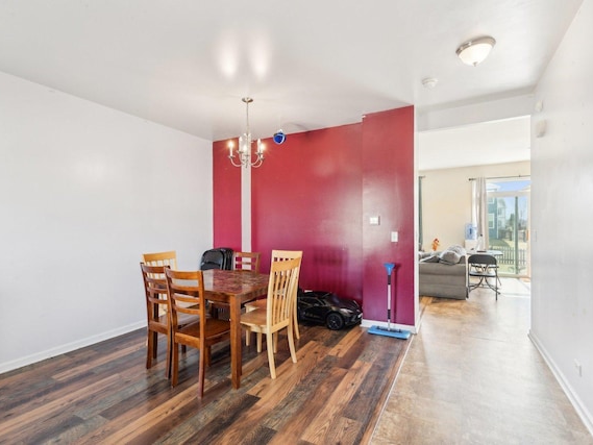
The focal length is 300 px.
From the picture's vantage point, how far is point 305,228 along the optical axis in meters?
4.42

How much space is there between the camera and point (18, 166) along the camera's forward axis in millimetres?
2837

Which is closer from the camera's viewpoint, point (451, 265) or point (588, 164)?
point (588, 164)

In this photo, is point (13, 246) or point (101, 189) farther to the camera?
point (101, 189)

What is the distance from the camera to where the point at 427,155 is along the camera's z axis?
627 centimetres

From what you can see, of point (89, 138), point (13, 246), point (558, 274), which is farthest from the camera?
point (89, 138)

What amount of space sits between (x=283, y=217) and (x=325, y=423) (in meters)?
3.02

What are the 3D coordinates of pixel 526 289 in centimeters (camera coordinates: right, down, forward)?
(445, 129, 565)

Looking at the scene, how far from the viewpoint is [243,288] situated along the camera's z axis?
2527mm

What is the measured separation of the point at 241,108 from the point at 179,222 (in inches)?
76.0

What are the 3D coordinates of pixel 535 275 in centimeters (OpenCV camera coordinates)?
(249, 55, 305)

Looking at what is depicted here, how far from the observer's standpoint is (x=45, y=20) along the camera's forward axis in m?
2.06

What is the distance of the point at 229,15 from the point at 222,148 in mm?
3103

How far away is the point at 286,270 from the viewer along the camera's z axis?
2.61 m

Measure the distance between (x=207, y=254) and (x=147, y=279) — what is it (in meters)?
2.15

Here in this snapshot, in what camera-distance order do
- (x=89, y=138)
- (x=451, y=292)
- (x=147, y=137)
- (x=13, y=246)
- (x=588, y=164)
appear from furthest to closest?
(x=451, y=292), (x=147, y=137), (x=89, y=138), (x=13, y=246), (x=588, y=164)

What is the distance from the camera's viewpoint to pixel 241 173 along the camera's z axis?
4877 millimetres

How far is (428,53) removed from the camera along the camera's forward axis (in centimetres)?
237

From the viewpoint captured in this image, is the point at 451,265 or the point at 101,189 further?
the point at 451,265

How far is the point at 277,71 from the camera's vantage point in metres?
2.67

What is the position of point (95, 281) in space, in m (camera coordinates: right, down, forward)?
(-2.23, 0.66, 3.40)

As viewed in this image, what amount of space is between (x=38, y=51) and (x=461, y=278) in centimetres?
582

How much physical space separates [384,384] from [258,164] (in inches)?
137
